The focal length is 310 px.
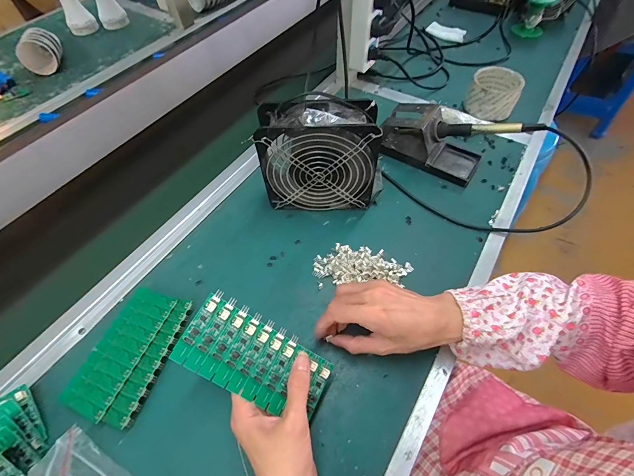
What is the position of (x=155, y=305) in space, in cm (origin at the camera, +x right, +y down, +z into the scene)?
(-19.9, 8.3, 37.9)

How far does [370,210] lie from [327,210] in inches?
2.60

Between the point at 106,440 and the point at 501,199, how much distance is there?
0.581 metres

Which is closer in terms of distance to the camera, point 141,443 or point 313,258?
point 141,443

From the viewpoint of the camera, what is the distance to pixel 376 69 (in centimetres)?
64.4

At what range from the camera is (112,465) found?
29.6 centimetres

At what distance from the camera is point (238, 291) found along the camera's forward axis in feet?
1.327

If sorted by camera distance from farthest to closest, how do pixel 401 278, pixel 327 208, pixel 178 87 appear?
pixel 178 87 > pixel 327 208 > pixel 401 278

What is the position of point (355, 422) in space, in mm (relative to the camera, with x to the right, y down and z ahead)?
(40, 192, 322)

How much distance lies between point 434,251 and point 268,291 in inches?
9.23

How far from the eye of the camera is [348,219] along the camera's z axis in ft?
1.526

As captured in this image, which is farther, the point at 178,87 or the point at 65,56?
the point at 65,56

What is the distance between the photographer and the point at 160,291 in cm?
39.8

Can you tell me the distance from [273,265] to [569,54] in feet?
2.785

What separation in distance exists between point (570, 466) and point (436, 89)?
2.041 feet

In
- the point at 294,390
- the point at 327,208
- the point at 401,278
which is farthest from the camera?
the point at 327,208

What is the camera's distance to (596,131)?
67.15 inches

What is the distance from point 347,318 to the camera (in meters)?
0.307

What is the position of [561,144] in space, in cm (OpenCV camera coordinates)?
(125.0, -47.9, 158.2)

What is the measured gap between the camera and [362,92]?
0.627 meters

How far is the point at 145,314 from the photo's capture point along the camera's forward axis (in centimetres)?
37.4

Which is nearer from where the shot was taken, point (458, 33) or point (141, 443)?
point (141, 443)

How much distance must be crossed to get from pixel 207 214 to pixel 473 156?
439mm
